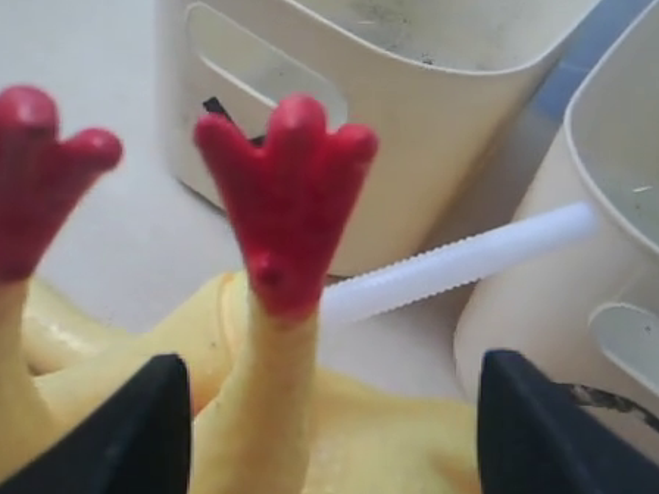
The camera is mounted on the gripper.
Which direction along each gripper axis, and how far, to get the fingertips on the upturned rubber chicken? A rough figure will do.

Right by 0.01 m, then down by 0.08 m, then forward by 0.07 m.

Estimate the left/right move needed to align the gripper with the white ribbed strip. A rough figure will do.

Right by 0.04 m.

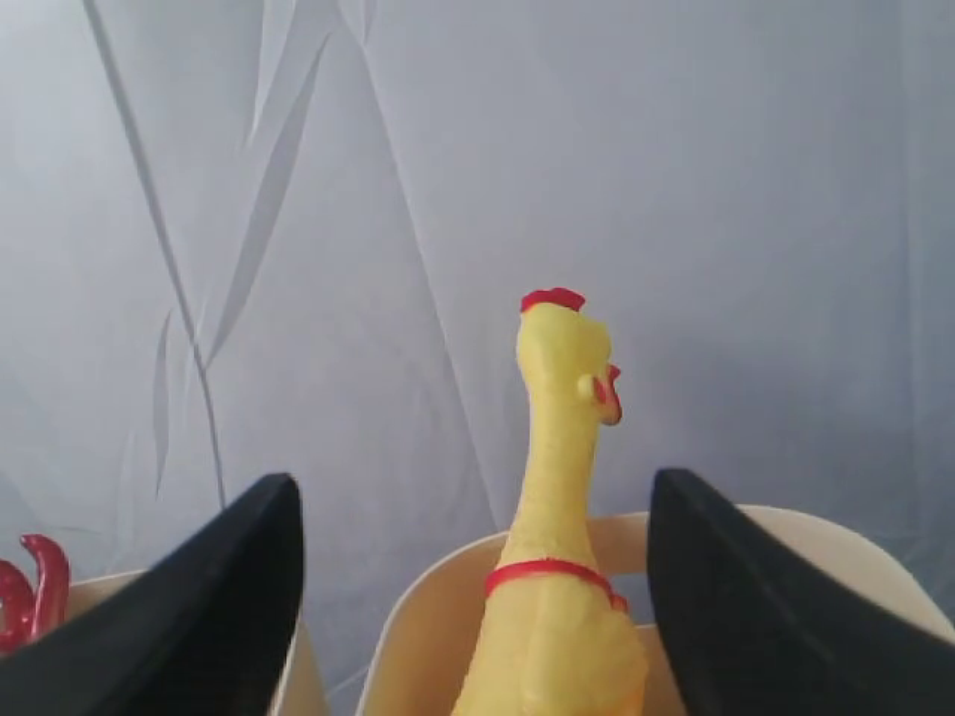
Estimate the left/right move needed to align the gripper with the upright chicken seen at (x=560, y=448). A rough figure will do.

Right by 0.04 m.

